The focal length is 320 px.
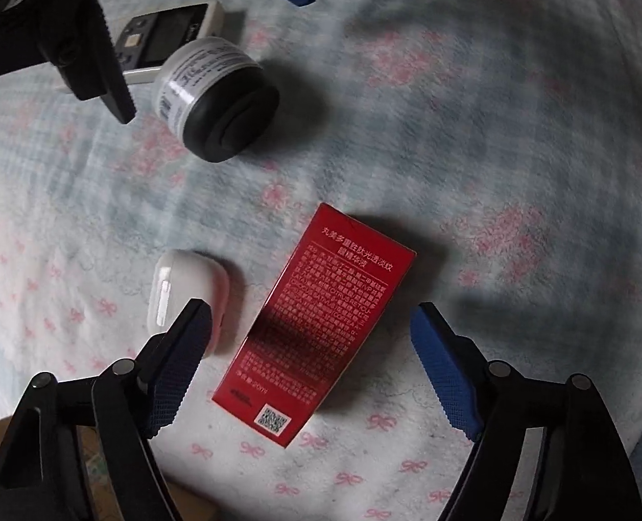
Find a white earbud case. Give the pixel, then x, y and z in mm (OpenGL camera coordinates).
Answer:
[187,286], at (-68, -14, -152)

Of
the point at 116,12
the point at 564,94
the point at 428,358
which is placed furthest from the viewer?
the point at 116,12

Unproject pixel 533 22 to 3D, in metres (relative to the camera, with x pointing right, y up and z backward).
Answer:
(0.146, 0.152, -0.127)

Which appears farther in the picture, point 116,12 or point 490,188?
point 116,12

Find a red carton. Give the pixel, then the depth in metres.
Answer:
[319,319], 0.120 metres

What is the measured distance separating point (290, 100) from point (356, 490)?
0.768 ft

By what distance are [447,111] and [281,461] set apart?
220mm

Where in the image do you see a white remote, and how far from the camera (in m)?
(169, 35), 0.144 m

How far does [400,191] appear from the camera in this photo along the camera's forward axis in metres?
0.148

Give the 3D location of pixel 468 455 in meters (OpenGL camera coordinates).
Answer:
(0.087, -0.119, -0.147)

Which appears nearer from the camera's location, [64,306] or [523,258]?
[523,258]

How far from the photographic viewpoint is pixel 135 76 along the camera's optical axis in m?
0.154

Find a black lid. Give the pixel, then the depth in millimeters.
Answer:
[214, 99], 118 millimeters

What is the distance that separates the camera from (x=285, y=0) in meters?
0.149

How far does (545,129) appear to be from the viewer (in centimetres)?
13.2

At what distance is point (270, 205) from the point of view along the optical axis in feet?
0.520

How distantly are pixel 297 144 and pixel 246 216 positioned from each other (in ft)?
0.151

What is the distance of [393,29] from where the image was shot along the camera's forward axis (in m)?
0.141

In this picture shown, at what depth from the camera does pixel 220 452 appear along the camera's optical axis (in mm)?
169

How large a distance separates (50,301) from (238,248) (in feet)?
0.568

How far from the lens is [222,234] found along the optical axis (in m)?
0.162
